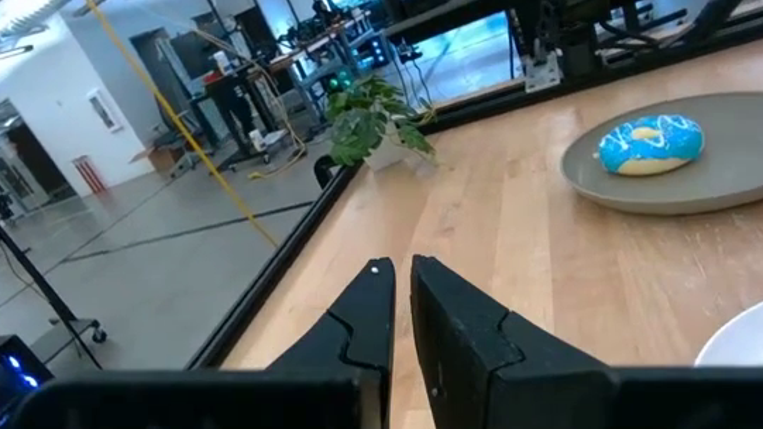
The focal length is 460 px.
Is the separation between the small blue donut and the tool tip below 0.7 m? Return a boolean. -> true
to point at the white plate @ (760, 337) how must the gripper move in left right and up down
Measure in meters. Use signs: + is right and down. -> (+0.196, +0.095)
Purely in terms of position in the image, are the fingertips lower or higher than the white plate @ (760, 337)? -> higher
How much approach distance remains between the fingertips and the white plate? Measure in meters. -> 0.095
